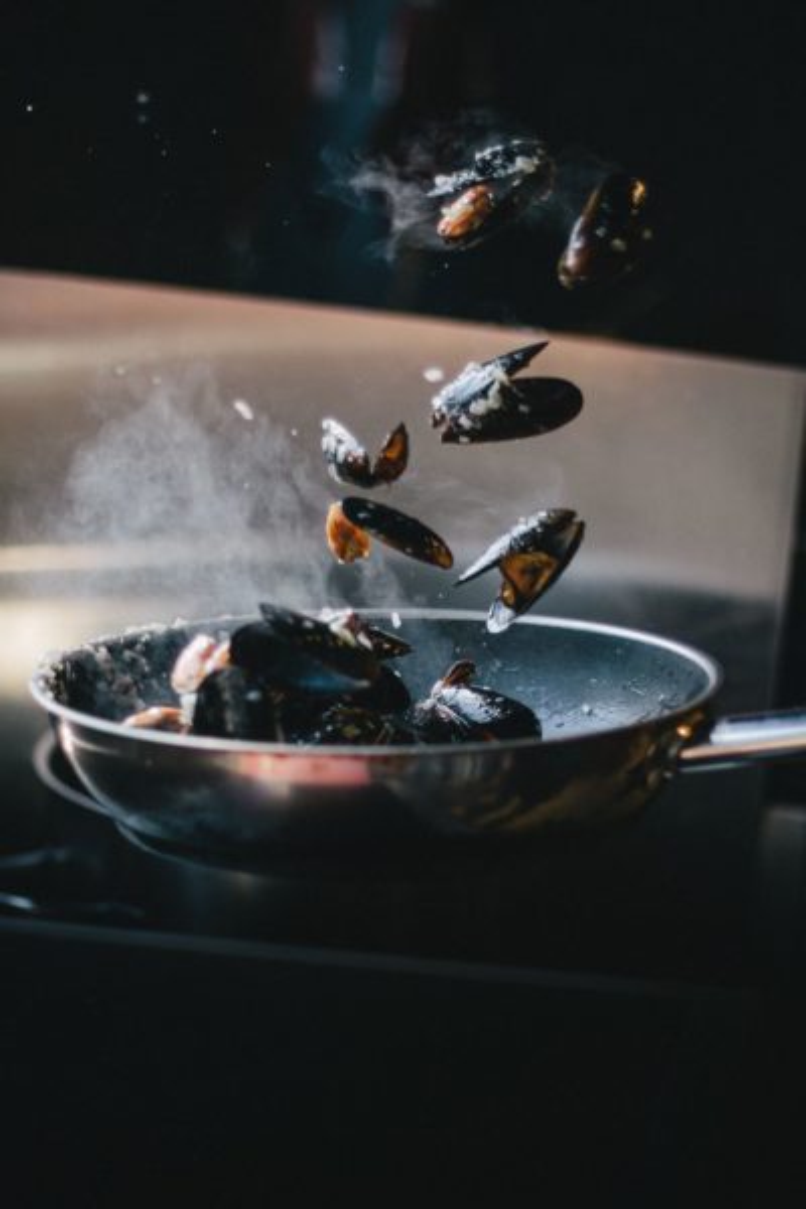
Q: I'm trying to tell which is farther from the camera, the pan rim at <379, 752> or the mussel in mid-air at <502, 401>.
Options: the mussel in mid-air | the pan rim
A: the mussel in mid-air
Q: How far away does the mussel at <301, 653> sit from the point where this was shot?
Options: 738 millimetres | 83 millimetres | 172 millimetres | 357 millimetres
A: 738 millimetres
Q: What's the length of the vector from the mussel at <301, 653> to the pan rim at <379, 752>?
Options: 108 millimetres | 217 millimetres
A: 108 millimetres
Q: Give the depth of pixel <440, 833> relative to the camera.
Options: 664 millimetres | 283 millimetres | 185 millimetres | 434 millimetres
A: 664 millimetres
